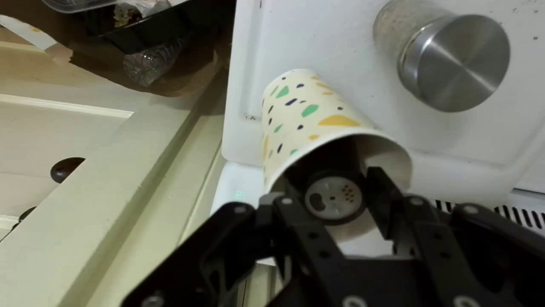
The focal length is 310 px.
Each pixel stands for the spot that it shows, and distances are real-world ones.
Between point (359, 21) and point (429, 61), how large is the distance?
0.10 metres

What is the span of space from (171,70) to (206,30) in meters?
0.08

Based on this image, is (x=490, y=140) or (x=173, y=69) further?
(x=173, y=69)

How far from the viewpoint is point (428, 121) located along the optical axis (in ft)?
0.88

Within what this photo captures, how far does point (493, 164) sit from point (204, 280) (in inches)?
11.93

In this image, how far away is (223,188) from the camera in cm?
30.7

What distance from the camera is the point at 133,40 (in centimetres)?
39.3

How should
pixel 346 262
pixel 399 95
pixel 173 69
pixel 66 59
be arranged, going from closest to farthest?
pixel 346 262
pixel 399 95
pixel 66 59
pixel 173 69

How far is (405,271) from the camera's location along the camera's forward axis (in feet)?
0.30

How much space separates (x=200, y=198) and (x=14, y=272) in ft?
0.63

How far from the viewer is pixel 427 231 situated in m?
0.10

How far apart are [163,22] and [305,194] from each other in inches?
12.97

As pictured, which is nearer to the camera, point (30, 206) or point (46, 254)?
point (46, 254)

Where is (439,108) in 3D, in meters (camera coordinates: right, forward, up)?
(0.080, 0.152, 0.022)

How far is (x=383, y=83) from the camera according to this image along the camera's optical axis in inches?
9.97

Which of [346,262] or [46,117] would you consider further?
[46,117]

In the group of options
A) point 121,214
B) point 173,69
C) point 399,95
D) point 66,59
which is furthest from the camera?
point 173,69

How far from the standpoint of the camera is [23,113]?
0.74 meters

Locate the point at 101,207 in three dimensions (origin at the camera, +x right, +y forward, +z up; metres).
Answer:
(-0.190, 0.343, -0.057)

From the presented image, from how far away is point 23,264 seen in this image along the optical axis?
0.908ft

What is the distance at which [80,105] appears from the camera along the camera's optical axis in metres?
0.79

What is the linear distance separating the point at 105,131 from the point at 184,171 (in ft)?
1.25

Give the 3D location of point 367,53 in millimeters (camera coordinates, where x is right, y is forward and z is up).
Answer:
(71, 240, 78)
